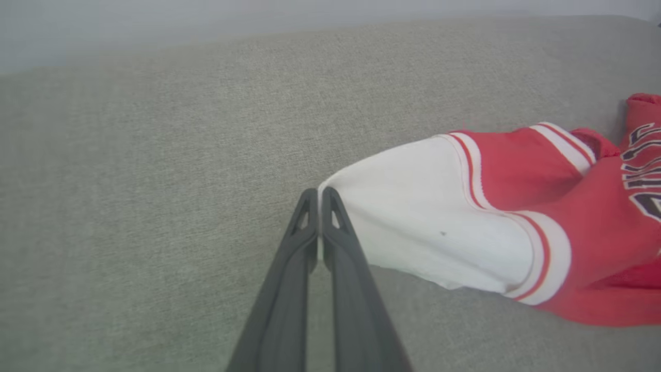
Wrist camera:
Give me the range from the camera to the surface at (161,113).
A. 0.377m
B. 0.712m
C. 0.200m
C
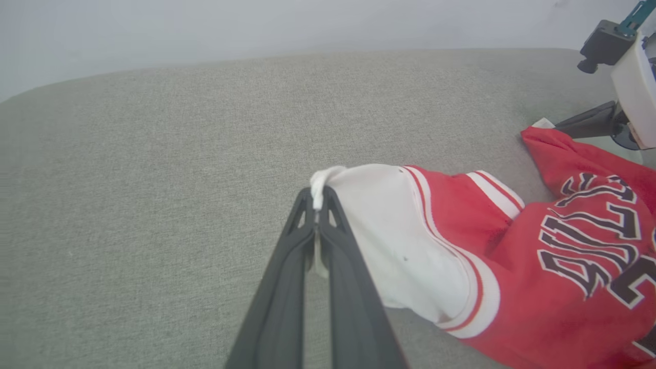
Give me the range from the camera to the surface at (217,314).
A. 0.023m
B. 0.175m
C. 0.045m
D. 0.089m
B
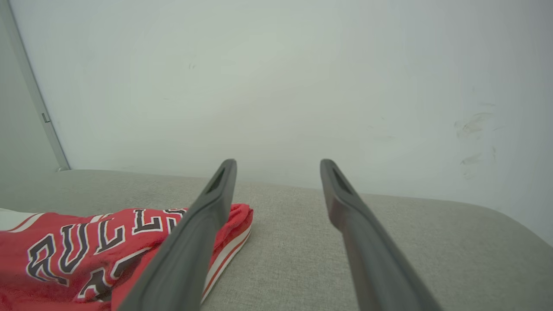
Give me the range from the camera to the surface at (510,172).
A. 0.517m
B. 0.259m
A
